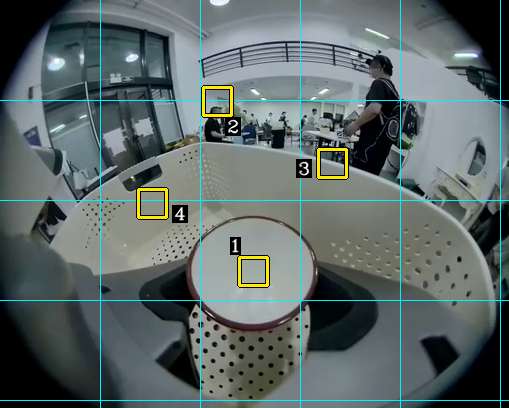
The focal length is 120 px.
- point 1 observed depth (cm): 7.8
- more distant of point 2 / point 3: point 2
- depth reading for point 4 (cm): 18.5
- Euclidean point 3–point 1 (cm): 9.3
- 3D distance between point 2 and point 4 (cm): 586.0
